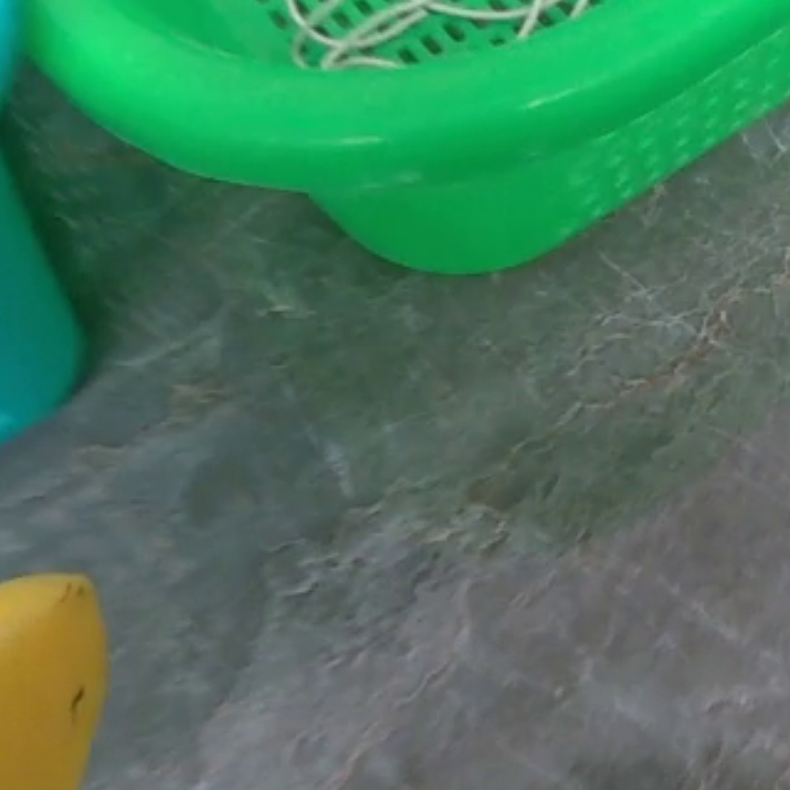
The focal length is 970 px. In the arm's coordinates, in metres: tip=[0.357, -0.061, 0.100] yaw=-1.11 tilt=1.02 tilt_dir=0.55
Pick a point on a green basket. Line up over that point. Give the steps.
Green basket: at (492, 92)
Where the gripper would land: (551, 721)
Error right in the image ≈ 0.004 m
Error up in the image ≈ 0.056 m
Image right, in the arm's axes = (cos(yaw), sin(yaw)) = (cos(-1.11), sin(-1.11)) = (0.445, -0.896)
Image up, in the arm's axes = (-sin(yaw), cos(yaw)) = (0.896, 0.445)
Move = error right × image right + error up × image up = 0.004 × (0.445, -0.896) + 0.056 × (0.896, 0.445) = (0.052, 0.021) m
New position = tip + move = (0.357, -0.061) + (0.052, 0.021) = (0.409, -0.040) m
Distance to move = √(0.052² + 0.021²) = 0.056 m
Lined up before the move (within 0.02 m)? 0.056 ≥ 0.02, so no
